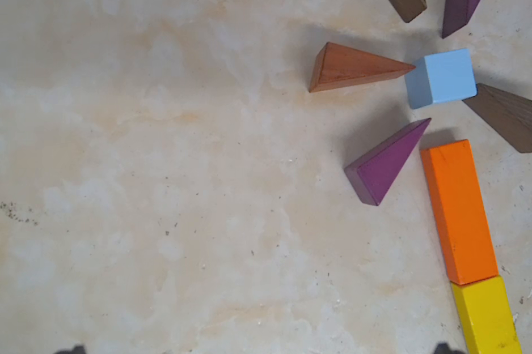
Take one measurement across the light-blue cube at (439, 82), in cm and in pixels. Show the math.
Physical size ≈ 2.9 cm
Edge pixels: (434, 54), (444, 102)
Apparent size = √((444 − 434)² + (102 − 54)²) = 49 px
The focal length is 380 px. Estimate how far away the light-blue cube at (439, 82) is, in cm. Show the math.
Depth = focal length × physical size / apparent size = 380 × 2.9 / 49 = 22.5 cm
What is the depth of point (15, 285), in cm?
24.8
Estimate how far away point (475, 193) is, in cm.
25.5
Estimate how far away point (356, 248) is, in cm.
26.2
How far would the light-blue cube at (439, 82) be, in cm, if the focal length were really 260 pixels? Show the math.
Depth = focal length × physical size / apparent size = 260 × 2.9 / 49 = 15.4 cm
